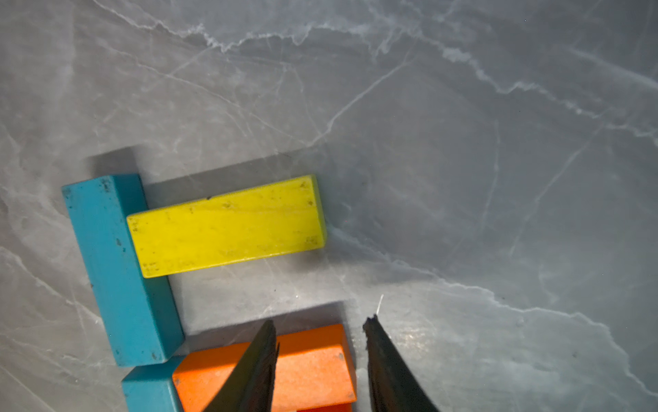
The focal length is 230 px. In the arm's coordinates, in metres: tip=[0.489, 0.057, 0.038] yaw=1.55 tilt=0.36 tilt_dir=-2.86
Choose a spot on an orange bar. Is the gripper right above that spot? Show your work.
Orange bar: at (309, 364)
Spot straight below the gripper: (328, 301)
Offset right in the image ≈ -0.009 m
Offset up in the image ≈ -0.023 m
Image right, in the arm's axes = (cos(yaw), sin(yaw)) = (cos(1.55), sin(1.55)) = (0.021, 1.000)
Image up, in the arm's axes = (-sin(yaw), cos(yaw)) = (-1.000, 0.021)
Move = offset right * image right + offset up * image up = -0.009 * (0.021, 1.000) + (-0.023) * (-1.000, 0.021) = (0.023, -0.009) m
Target = tip + move = (0.489, 0.057) + (0.023, -0.009) = (0.512, 0.048) m
Length of the move = sqrt(0.023^2 + (-0.009)^2) = 0.025 m
Lined up (within 0.02 m)? 0.025 >= 0.02, so no
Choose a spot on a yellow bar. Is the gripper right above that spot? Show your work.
Yellow bar: at (228, 224)
Spot straight below the gripper: (328, 301)
Offset right in the image ≈ -0.044 m
Offset up in the image ≈ 0.040 m
Image right, in the arm's axes = (cos(yaw), sin(yaw)) = (cos(1.55), sin(1.55)) = (0.021, 1.000)
Image up, in the arm's axes = (-sin(yaw), cos(yaw)) = (-1.000, 0.021)
Move = offset right * image right + offset up * image up = -0.044 * (0.021, 1.000) + 0.040 * (-1.000, 0.021) = (-0.041, -0.043) m
Target = tip + move = (0.489, 0.057) + (-0.041, -0.043) = (0.448, 0.014) m
Length of the move = sqrt((-0.041)^2 + (-0.043)^2) = 0.059 m
Lined up (within 0.02 m)? 0.059 >= 0.02, so no
